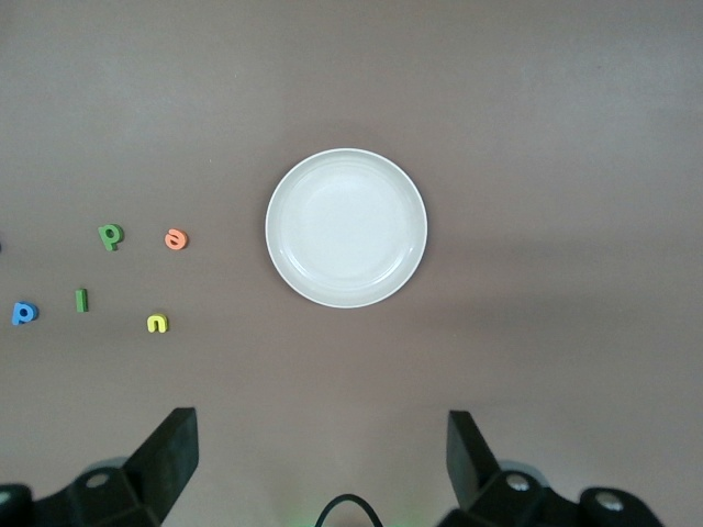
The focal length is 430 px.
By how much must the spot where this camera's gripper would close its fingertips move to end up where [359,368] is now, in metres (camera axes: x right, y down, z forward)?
(0.018, 0.084, 0.430)

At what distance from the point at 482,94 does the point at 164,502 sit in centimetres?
51.7

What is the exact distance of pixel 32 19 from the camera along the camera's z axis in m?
0.482

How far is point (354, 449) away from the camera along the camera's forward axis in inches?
24.65

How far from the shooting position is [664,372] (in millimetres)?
600

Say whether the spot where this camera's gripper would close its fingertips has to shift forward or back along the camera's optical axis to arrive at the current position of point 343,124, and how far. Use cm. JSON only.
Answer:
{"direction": "forward", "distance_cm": 35.1}

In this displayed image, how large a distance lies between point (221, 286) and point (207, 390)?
15.8 cm

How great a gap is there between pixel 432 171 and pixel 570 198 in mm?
182

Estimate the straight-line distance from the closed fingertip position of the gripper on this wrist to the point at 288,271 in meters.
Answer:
0.387

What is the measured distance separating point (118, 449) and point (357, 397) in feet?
1.196

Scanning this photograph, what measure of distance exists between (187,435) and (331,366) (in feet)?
1.504

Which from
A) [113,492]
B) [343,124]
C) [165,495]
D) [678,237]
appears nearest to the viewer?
[113,492]

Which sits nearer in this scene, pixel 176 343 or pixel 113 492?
pixel 113 492

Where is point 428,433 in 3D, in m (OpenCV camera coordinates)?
(0.109, 0.246, 0.620)

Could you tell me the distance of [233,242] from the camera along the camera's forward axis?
1.796ft

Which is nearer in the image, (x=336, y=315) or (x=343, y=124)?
(x=343, y=124)

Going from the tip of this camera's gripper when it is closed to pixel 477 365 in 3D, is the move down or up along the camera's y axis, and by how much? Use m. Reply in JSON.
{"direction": "down", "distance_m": 0.080}

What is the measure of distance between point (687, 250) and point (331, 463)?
57.6 centimetres

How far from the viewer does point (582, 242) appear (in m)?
0.554

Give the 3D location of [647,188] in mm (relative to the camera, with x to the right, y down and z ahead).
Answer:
(375, -99, 539)

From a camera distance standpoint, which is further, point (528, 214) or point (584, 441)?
point (584, 441)

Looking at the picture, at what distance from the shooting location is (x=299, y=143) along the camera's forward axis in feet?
1.703

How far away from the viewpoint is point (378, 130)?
51.7 cm

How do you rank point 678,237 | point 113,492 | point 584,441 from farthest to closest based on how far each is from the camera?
1. point 584,441
2. point 678,237
3. point 113,492

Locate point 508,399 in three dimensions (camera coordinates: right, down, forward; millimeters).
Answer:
(221, 193, 608)

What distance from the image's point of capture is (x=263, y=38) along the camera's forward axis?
1.607ft

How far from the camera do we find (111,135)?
0.512 meters
